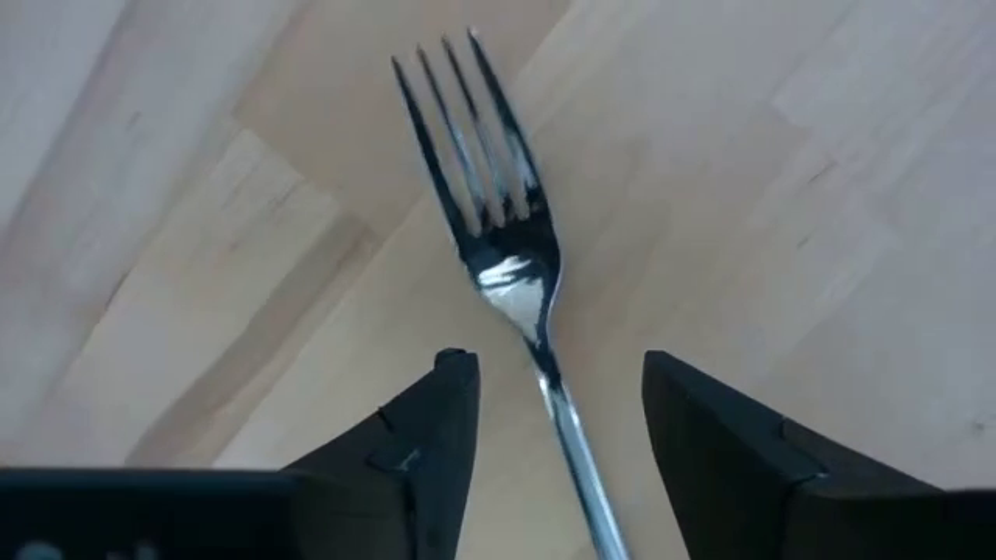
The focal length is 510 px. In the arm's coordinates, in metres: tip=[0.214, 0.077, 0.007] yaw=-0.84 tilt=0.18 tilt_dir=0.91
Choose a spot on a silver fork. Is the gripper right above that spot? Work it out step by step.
Silver fork: pixel (509, 255)
Where the gripper would land: (547, 355)
Error right in the picture ≈ -0.009 m
Error up in the picture ≈ 0.024 m
Picture right, in the arm's axes = (cos(yaw), sin(yaw)) = (cos(-0.84), sin(-0.84)) = (0.667, -0.745)
Picture up, in the arm's axes = (-sin(yaw), cos(yaw)) = (0.745, 0.667)
Move = error right × picture right + error up × picture up = -0.009 × (0.667, -0.745) + 0.024 × (0.745, 0.667) = (0.012, 0.023) m
Target = tip + move = (0.214, 0.077) + (0.012, 0.023) = (0.226, 0.100) m
Length of the move = √(0.012² + 0.023²) = 0.026 m
Lined up (within 0.02 m)? 0.026 ≥ 0.02, so no
